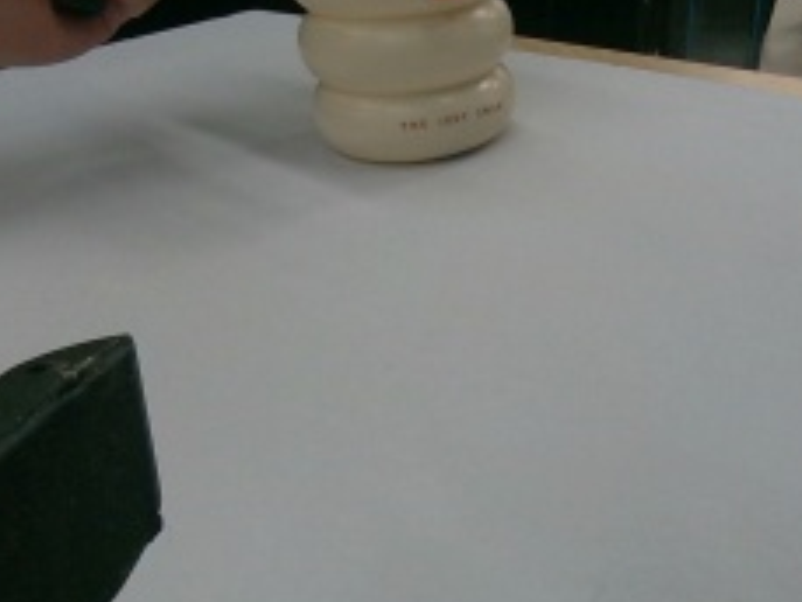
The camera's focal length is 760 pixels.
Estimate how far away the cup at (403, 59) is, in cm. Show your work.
Physical size ~ 9.0 cm
Edge pixels: (306, 59), (502, 59)
Apparent size = 502 - 306 = 196 px
Depth = focal length * physical size / apparent size = 760 * 9.0 / 196 = 34.9 cm
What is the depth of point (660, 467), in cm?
18.9
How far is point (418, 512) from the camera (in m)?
0.183
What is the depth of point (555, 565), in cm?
16.7
